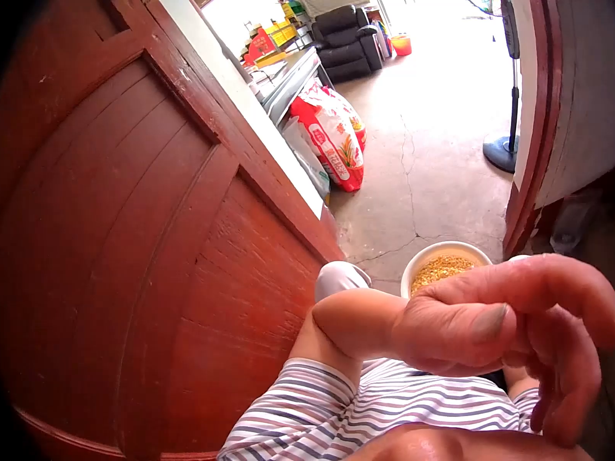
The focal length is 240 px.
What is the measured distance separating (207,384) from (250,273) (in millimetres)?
266

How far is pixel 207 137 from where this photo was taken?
428 millimetres

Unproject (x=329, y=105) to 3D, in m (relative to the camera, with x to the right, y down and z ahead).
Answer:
(0.100, -0.652, 1.104)

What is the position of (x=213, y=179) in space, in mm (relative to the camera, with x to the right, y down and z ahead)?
(-188, -101, 435)

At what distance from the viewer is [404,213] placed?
1.131 metres

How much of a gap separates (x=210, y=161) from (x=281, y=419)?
443 mm

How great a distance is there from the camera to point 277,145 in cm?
83.3

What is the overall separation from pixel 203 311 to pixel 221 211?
0.662 ft

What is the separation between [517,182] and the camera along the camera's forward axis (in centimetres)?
59.7

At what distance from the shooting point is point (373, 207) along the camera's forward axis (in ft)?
4.104

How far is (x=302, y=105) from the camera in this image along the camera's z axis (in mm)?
969

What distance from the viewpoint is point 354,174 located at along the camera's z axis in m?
1.281

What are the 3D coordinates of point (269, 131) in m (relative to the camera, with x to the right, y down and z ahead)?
(-0.143, -0.358, 0.796)

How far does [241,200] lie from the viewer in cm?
51.5

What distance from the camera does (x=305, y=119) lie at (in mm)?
1023

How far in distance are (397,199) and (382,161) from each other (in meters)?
0.311

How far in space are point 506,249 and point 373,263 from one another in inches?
25.47
